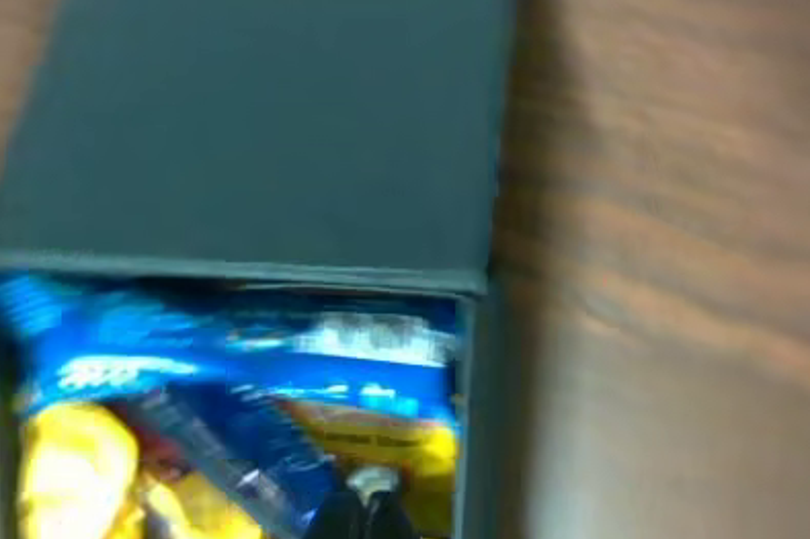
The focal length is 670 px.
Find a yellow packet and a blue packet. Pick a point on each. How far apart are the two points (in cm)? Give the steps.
Yellow packet: at (81, 511), depth ≈ 26.8 cm
Blue packet: at (240, 443), depth ≈ 24.6 cm
Difference across the image ≈ 7.6 cm
Depth difference = 26.8 - 24.6 = 2.2 cm
Distance = √(difference across the image² + depth difference²) = √(7.6² + 2.2²) = 7.9 cm
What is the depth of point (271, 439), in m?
0.246
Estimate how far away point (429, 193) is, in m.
0.208
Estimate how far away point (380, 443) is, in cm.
24.7
